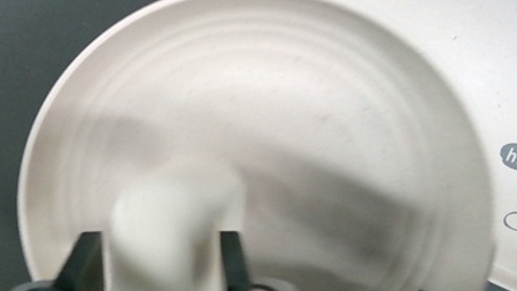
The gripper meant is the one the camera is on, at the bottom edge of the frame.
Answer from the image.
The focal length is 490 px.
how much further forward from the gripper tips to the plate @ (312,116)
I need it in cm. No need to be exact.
6 cm
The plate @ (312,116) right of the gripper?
yes
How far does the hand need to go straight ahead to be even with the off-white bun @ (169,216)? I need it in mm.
30 mm
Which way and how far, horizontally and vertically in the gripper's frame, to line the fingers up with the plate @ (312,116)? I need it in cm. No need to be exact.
right by 7 cm and up by 5 cm
